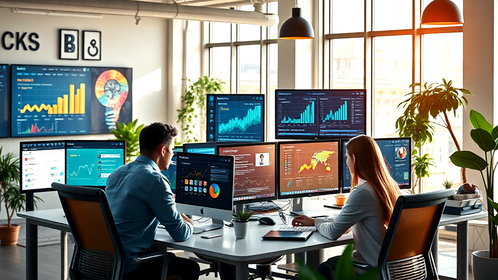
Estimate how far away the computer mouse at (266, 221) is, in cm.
385.4
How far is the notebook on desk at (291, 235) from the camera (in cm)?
340.6
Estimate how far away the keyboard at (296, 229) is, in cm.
360.2
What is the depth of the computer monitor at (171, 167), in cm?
439.1
